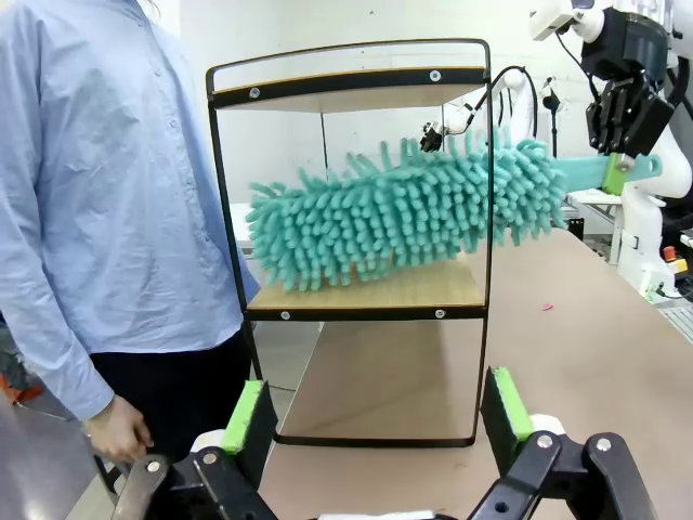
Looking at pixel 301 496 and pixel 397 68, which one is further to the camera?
pixel 301 496

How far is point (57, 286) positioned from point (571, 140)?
3734 mm

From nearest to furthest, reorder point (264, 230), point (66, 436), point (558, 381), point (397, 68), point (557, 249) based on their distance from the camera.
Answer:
point (397, 68) < point (264, 230) < point (558, 381) < point (557, 249) < point (66, 436)

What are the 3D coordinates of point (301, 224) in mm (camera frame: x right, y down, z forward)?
(-41, -42, 293)

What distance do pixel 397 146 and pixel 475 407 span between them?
320.4cm

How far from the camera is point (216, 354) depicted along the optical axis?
0.581m

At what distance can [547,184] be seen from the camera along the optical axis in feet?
0.881

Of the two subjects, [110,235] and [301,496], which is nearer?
[301,496]

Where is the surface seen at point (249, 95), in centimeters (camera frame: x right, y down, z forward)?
(-7.7, -13.4, 25.7)

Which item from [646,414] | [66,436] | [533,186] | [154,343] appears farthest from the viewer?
[66,436]

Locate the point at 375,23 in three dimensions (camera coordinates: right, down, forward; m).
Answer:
(0.178, -2.237, 2.903)

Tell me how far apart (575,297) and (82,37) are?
848 mm

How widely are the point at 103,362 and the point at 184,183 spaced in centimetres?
27.5

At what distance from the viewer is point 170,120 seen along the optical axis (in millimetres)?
480

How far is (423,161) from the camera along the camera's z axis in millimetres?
284

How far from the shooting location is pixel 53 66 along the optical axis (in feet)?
0.970

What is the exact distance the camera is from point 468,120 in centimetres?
177.6

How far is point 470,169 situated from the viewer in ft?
0.883

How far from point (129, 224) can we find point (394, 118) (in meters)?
3.164

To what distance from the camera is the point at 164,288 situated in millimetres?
483

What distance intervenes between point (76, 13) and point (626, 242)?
119.4 centimetres

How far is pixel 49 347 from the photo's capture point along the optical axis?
331mm

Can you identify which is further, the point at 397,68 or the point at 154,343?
the point at 154,343
